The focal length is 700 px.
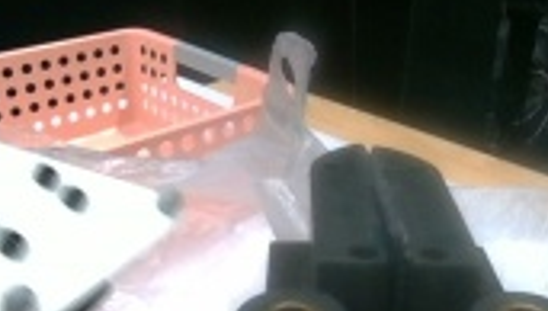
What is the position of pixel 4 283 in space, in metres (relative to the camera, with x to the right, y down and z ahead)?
(-0.044, 0.021, 0.116)

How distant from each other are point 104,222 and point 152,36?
44.9 centimetres

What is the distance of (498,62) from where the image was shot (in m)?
1.894

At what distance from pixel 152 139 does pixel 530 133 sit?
177.9cm

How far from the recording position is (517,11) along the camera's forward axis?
1883 mm

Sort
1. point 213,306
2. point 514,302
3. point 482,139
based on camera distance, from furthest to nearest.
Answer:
point 482,139 → point 213,306 → point 514,302

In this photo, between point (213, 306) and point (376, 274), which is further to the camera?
point (213, 306)

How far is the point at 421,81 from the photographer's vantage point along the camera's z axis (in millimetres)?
1592

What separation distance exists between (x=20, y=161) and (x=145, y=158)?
0.829 feet

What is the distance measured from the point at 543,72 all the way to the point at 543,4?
18.7 cm

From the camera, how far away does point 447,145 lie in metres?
0.606

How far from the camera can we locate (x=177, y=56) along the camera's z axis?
0.547m

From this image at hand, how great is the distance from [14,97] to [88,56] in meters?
0.067

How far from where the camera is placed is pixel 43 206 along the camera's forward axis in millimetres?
132

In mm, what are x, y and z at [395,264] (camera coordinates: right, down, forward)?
(14, 13, 81)

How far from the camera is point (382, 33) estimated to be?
5.112 feet

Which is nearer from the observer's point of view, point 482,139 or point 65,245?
point 65,245

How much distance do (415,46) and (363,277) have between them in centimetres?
150.8

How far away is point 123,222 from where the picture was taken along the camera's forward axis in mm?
139

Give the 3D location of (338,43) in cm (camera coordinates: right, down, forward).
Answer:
(15.0, -25.9, 162.8)

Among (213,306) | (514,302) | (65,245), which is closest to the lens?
(514,302)

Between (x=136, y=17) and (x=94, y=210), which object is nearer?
(x=94, y=210)

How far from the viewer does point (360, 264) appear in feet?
0.263
